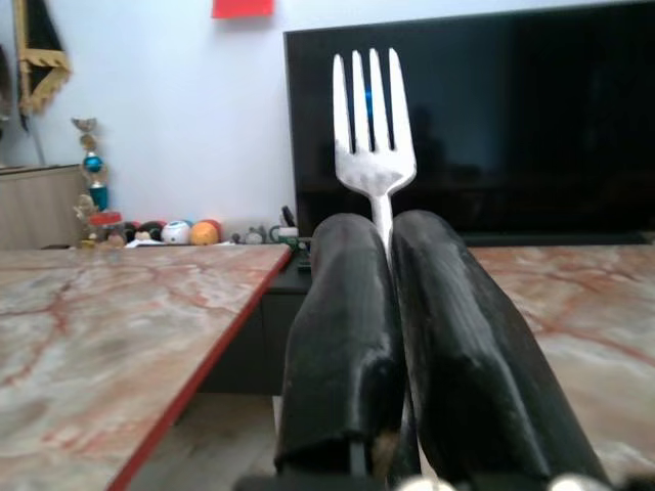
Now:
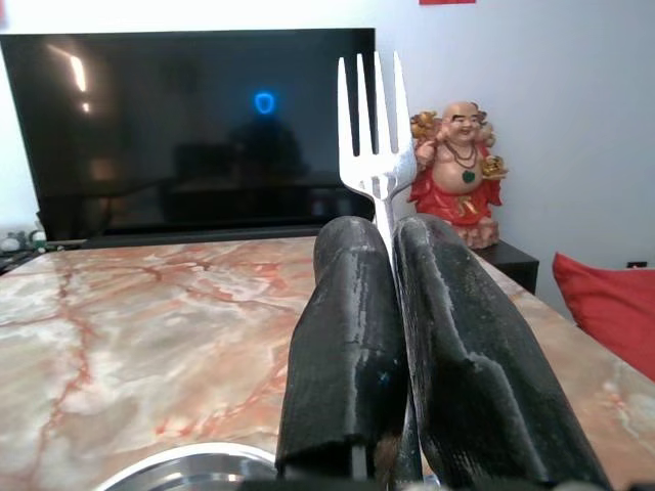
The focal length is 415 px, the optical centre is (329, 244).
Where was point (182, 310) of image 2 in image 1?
[152, 312]
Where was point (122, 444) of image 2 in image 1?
[3, 449]
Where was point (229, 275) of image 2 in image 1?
[219, 279]
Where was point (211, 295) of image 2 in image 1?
[188, 298]
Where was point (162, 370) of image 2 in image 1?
[91, 373]
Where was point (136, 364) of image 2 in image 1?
[75, 364]
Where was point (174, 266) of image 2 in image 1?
[176, 267]
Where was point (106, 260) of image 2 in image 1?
[123, 257]
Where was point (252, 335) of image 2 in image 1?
[197, 345]
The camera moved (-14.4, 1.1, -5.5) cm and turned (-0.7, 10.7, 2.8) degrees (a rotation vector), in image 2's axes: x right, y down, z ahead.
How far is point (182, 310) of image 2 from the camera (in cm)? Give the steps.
Match in image 1: (152, 312)
Lens distortion: small
With the camera's turn undone = (152, 312) rotated by (0.7, -10.7, -2.8) degrees = (56, 325)
Disparity in x = 56 - 182 = -126 px
Pixels from centre = 56 - 329 = -273 px
Depth = (focal length × move right - pixels from centre × move ahead) / disparity = (415 × (-14.4) - (-273) × (-5.5)) / (-126) = (-5976 - 1501.5) / (-126) = -7477.5 / (-126) = 59.3 cm
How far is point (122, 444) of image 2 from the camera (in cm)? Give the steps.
Match in image 1: (3, 449)
Lens distortion: small
With the camera's turn undone = (3, 449) rotated by (0.7, -10.7, -2.8) degrees = (-129, 502)
Disparity in x = -129 - 122 = -251 px
Pixels from centre = -129 - 329 = -458 px
Depth = (focal length × move right - pixels from centre × move ahead) / disparity = (415 × (-14.4) - (-458) × (-5.5)) / (-251) = (-5976 - 2519) / (-251) = -8495 / (-251) = 33.8 cm
